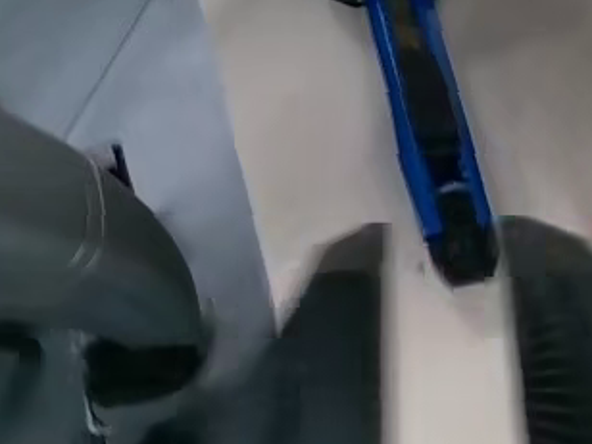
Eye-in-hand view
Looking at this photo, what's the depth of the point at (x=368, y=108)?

19 centimeters, roughly.

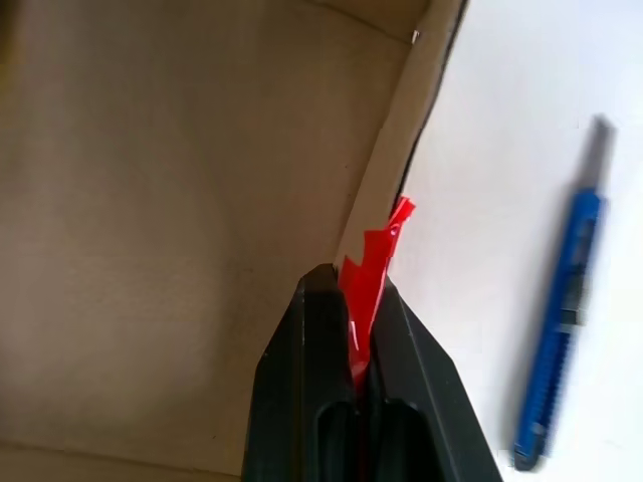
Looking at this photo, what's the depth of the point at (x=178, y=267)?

13 centimeters, roughly.

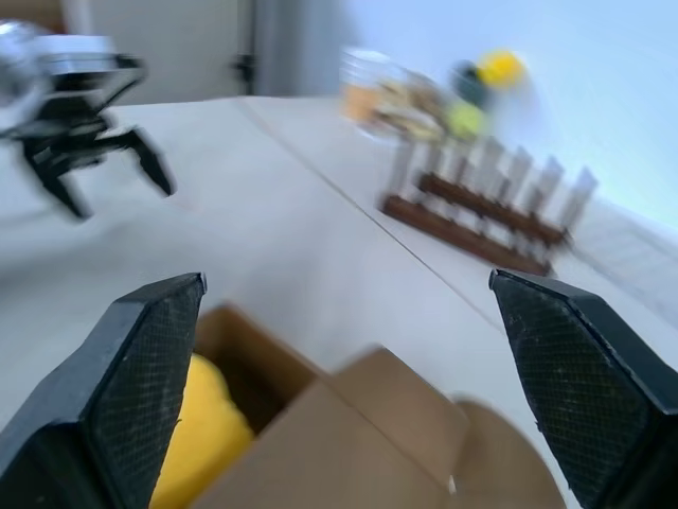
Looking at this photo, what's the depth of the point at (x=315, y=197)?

55 centimeters, roughly.

